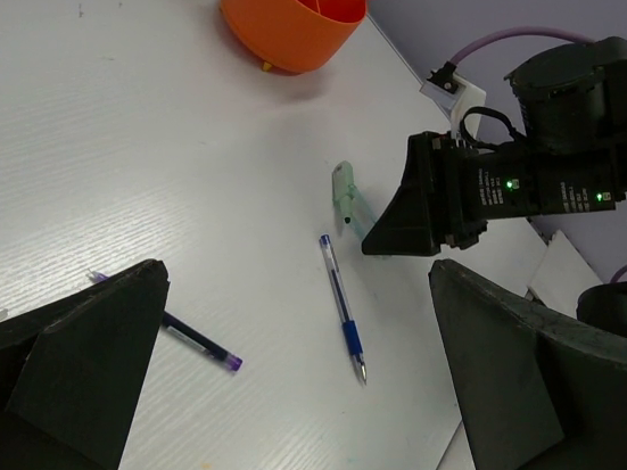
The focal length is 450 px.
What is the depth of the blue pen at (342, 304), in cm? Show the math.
Real span ≈ 13.7 cm
Edge pixels: (322, 234), (365, 383)
Apparent span = sqrt((365 - 322)^2 + (383 - 234)^2) = 155 px
Distance = focal length * real span / apparent span = 450 * 13.7 / 155 = 39.8 cm
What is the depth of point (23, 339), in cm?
8.1
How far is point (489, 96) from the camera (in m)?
0.71
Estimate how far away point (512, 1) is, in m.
0.64
